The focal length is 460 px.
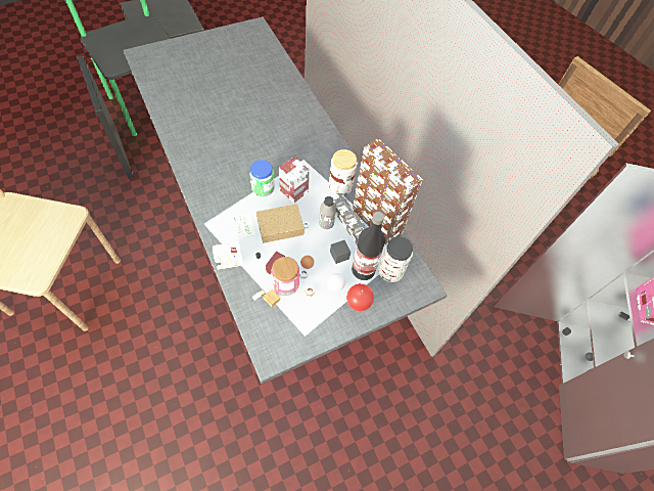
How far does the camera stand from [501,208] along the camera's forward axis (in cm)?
140.0

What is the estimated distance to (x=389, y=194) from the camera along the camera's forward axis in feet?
4.38

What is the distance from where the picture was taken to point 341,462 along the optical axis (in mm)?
2029

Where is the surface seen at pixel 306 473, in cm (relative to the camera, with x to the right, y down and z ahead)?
(-9.0, 98.0, 200.1)

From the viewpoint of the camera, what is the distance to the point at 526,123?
1.19 meters

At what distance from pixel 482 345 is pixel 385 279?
1.16m

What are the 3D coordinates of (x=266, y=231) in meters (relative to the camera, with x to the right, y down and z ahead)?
(-0.192, -0.044, 1.466)

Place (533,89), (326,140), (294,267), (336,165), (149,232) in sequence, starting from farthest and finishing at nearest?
(149,232) → (326,140) → (336,165) → (294,267) → (533,89)

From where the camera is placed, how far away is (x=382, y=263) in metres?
1.40

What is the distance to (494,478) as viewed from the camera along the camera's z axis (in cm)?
203.6

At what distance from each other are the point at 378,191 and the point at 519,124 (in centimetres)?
41.7

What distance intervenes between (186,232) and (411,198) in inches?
63.49

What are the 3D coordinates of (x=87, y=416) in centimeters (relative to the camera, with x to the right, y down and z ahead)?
(-106.3, 76.0, 206.0)

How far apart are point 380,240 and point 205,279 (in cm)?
140.7

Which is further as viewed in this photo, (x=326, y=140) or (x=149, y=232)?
(x=149, y=232)

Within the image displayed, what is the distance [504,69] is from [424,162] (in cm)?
54.1

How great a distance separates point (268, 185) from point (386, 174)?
43.5 centimetres

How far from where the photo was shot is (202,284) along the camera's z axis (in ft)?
7.92

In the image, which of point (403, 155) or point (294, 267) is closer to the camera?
point (294, 267)

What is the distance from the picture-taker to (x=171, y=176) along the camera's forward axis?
2753 millimetres

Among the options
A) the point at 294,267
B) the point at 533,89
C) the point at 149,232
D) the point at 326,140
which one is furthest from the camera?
the point at 149,232

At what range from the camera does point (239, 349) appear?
2.25 metres
